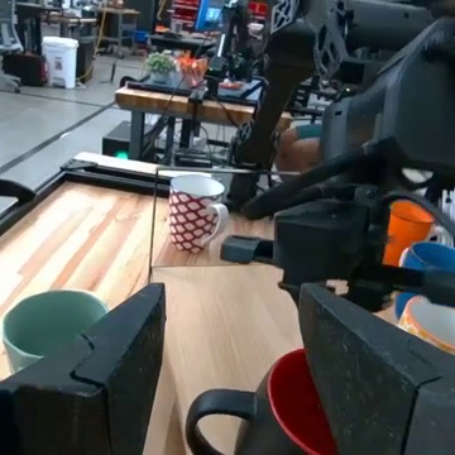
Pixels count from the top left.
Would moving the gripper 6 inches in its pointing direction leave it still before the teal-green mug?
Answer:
yep
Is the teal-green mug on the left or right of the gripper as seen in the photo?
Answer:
Left, that's it.
